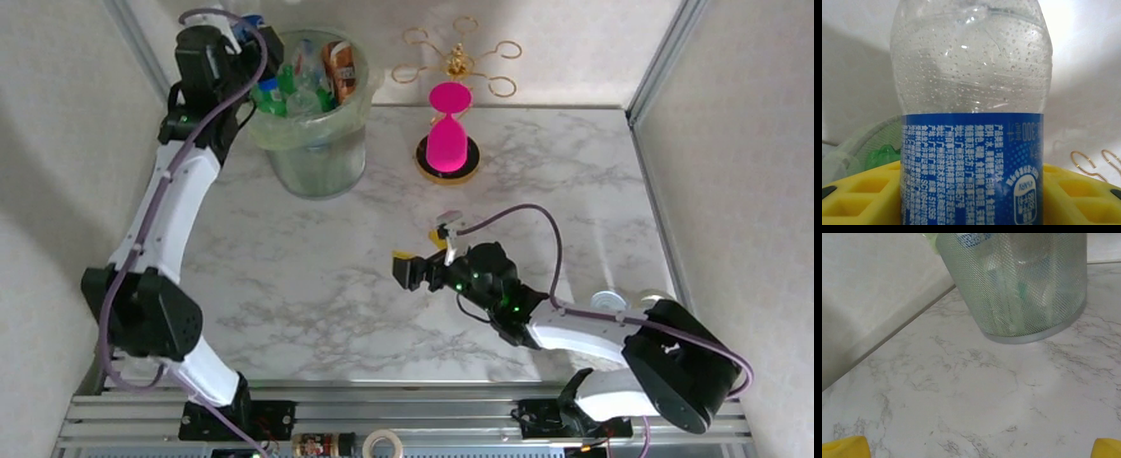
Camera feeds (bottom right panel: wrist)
The bin near (1025, 302) appears at a camera distance of 0.33 metres.
The sideways correction needed to align the end effector with the bin near (1025, 302) is 0.06 metres right.
